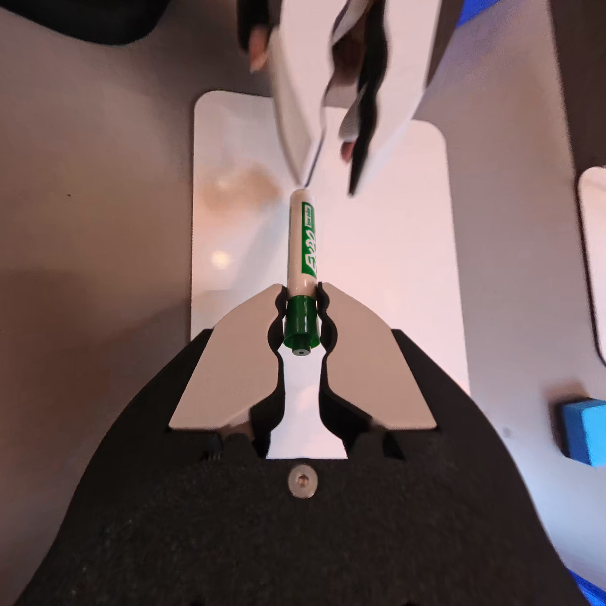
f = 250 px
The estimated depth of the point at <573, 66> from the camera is 0.31 meters.
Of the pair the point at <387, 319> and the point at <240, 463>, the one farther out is the point at <387, 319>.
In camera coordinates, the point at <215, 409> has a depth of 0.07 meters.
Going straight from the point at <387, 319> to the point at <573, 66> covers 0.40 meters.
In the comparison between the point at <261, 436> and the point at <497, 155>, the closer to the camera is the point at <261, 436>.
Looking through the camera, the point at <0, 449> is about 0.15 meters away.
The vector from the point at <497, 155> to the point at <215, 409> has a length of 0.35 meters.
